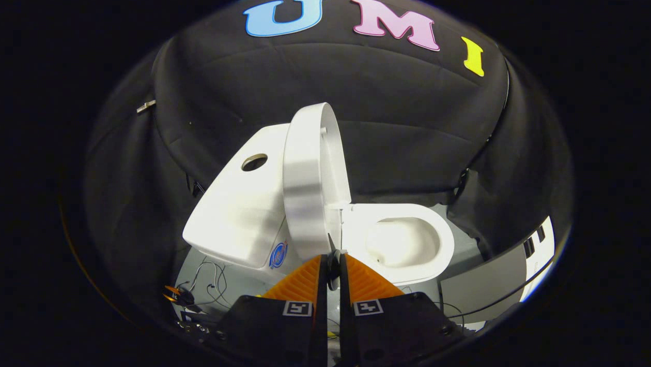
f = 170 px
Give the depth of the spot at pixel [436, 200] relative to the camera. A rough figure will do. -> Close to 1.06 m.
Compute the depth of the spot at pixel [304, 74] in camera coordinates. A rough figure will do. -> Its depth is about 0.48 m.
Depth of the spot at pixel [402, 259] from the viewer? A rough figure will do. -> Estimated at 0.55 m.
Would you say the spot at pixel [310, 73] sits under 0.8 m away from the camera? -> yes
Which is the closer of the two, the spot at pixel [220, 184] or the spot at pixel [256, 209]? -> It's the spot at pixel [256, 209].
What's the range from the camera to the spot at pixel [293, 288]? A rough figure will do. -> Approximately 0.09 m.
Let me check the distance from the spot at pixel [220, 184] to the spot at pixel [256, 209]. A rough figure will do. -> The distance is about 0.10 m.
